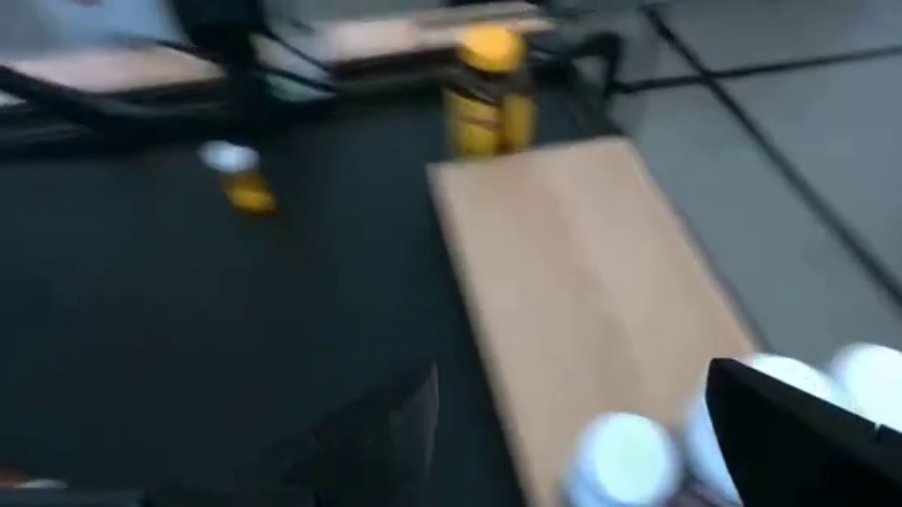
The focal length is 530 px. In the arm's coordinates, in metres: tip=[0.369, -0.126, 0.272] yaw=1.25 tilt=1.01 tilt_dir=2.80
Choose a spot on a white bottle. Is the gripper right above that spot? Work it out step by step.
White bottle: pixel (624, 473)
Where the gripper would land: below the picture
Gap right in the picture ≈ 0.042 m
Gap up in the picture ≈ 0.027 m
Picture right, in the arm's axes = (cos(yaw), sin(yaw)) = (cos(1.25), sin(1.25)) = (0.315, 0.949)
Picture up, in the arm's axes = (-sin(yaw), cos(yaw)) = (-0.949, 0.315)
Move = gap right * picture right + gap up * picture up = 0.042 * (0.315, 0.949) + 0.027 * (-0.949, 0.315) = (-0.012, 0.048) m
Target = tip + move = (0.369, -0.126) + (-0.012, 0.048) = (0.357, -0.078) m
Distance to move = sqrt((-0.012)^2 + 0.048^2) = 0.049 m
Lined up (within 0.02 m)? 0.049 >= 0.02, so no
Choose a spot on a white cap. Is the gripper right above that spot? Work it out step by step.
White cap: pixel (901, 397)
Where the gripper would land: below the picture
Gap right in the picture ≈ 0.171 m
Gap up in the picture ≈ 0.056 m
Picture right, in the arm's axes = (cos(yaw), sin(yaw)) = (cos(1.25), sin(1.25)) = (0.315, 0.949)
Picture up, in the arm's axes = (-sin(yaw), cos(yaw)) = (-0.949, 0.315)
Move = gap right * picture right + gap up * picture up = 0.171 * (0.315, 0.949) + 0.056 * (-0.949, 0.315) = (0.001, 0.180) m
Target = tip + move = (0.369, -0.126) + (0.001, 0.180) = (0.370, 0.054) m
Distance to move = sqrt(0.001^2 + 0.180^2) = 0.180 m
Lined up (within 0.02 m)? 0.180 >= 0.02, so no
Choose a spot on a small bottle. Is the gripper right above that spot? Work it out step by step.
Small bottle: pixel (491, 109)
Where the gripper would land: below the picture
Gap right in the picture ≈ -0.032 m
Gap up in the picture ≈ 0.357 m
Picture right, in the arm's axes = (cos(yaw), sin(yaw)) = (cos(1.25), sin(1.25)) = (0.315, 0.949)
Picture up, in the arm's axes = (-sin(yaw), cos(yaw)) = (-0.949, 0.315)
Move = gap right * picture right + gap up * picture up = -0.032 * (0.315, 0.949) + 0.357 * (-0.949, 0.315) = (-0.349, 0.082) m
Target = tip + move = (0.369, -0.126) + (-0.349, 0.082) = (0.020, -0.044) m
Distance to move = sqrt((-0.349)^2 + 0.082^2) = 0.359 m
Lined up (within 0.02 m)? 0.359 >= 0.02, so no
